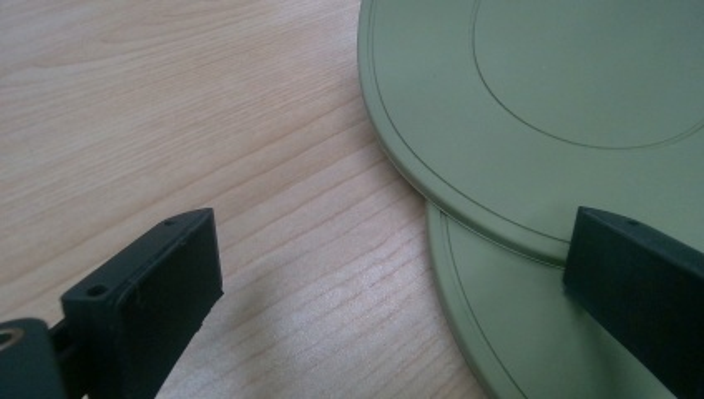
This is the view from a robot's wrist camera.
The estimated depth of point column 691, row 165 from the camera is 10 cm.
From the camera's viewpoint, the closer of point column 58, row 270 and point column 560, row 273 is point column 560, row 273.
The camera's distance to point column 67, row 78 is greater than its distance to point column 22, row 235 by 4 cm.
